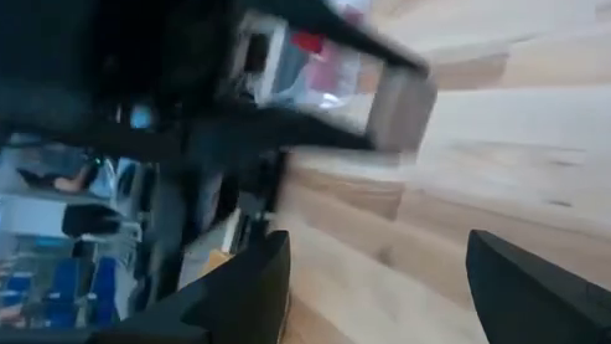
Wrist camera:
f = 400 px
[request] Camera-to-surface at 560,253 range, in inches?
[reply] 9.7 inches
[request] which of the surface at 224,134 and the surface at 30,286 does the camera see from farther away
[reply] the surface at 30,286
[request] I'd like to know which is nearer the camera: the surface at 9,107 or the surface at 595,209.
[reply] the surface at 9,107
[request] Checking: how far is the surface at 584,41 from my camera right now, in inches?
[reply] 10.3 inches
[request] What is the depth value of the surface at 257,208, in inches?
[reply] 25.2 inches
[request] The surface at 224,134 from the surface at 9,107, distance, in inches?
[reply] 2.8 inches
